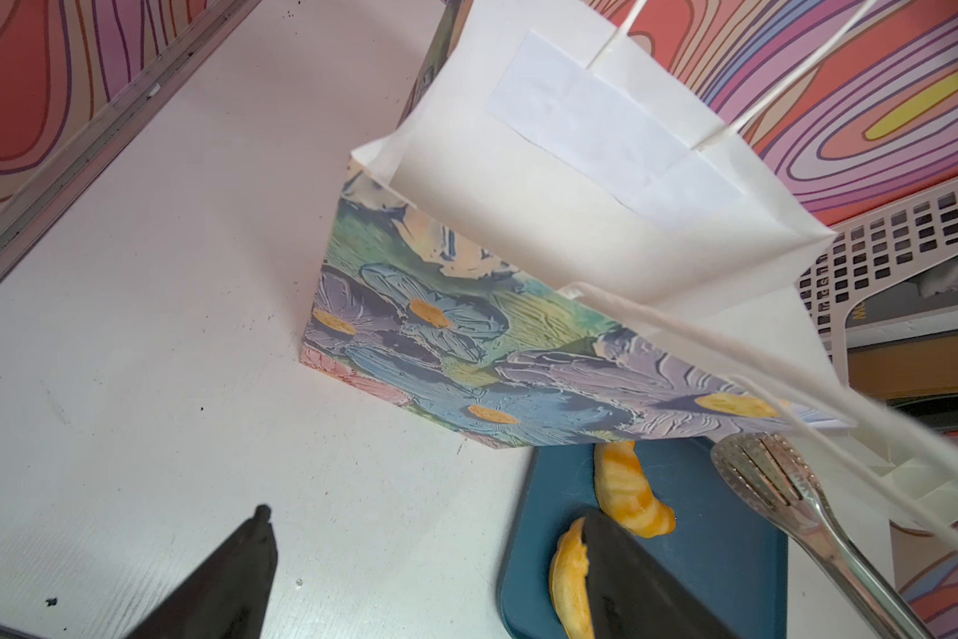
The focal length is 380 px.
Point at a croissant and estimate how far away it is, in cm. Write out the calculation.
Location: (629, 503)
Opposite edges: (600, 506), (647, 480)
Size in pixels = √((647 - 600)² + (506 - 480)²) = 54 px
True size ≈ 5.2 cm
Distance from the camera = focal length × true size / size in pixels = 380 × 5.2 / 54 = 36.6 cm
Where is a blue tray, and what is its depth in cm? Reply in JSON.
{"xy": [724, 553], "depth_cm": 44.5}
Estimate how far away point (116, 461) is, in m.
0.276
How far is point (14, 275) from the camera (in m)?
0.282
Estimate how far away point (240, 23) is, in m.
0.401
